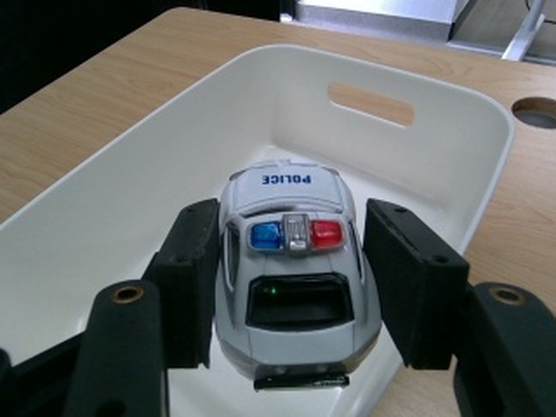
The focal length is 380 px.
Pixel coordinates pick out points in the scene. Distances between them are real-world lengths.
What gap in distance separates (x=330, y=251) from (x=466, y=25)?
2.05m

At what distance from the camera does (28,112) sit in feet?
1.46

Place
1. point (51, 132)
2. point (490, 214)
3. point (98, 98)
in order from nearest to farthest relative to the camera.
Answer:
1. point (490, 214)
2. point (51, 132)
3. point (98, 98)

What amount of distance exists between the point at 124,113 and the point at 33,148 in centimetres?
10.3

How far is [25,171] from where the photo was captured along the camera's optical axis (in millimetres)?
373

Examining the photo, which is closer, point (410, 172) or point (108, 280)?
point (108, 280)

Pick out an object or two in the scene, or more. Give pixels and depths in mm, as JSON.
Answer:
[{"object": "grey-and-white toy police car", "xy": [287, 252], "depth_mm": 79}, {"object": "white plastic bin", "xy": [430, 96], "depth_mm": 254}]

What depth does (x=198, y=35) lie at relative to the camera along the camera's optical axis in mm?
535

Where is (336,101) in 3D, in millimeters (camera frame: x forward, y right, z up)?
(401, 60, 113)

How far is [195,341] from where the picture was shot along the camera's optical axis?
71mm

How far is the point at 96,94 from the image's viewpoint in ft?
1.50

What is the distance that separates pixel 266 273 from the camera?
77 millimetres

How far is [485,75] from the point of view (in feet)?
1.33

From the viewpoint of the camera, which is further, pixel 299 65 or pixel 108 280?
pixel 299 65

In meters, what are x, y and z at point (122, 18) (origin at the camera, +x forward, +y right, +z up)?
(1.272, -0.539, 0.659)

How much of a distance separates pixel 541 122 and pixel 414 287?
386mm

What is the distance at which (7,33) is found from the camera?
1.02 metres

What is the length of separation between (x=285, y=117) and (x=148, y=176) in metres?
0.14
